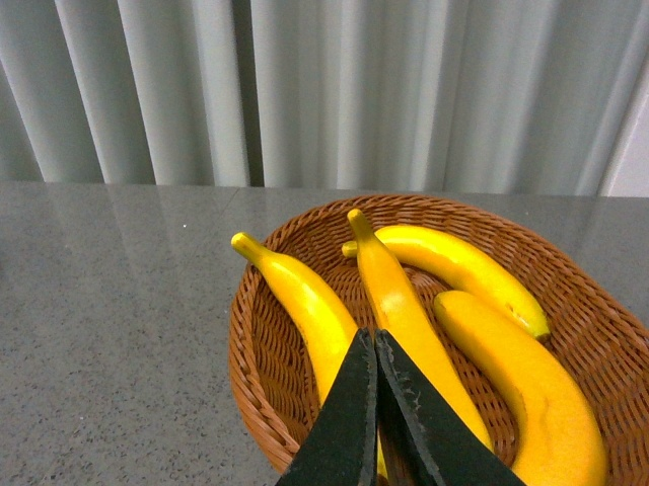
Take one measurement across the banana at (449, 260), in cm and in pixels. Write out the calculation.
True size: about 16.0 cm
Edges: (387, 226), (544, 313)
Size in the image = sqrt((544 - 387)^2 + (313 - 226)^2) = 179 px
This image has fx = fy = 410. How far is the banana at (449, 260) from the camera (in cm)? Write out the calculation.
Distance from the camera = focal length * true size / size in the image = 410 * 16.0 / 179 = 36.6 cm
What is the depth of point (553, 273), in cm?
31.8
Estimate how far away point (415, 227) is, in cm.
39.5
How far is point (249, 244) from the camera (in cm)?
28.9
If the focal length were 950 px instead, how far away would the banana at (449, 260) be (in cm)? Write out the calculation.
Distance from the camera = focal length * true size / size in the image = 950 * 16.0 / 179 = 84.9 cm
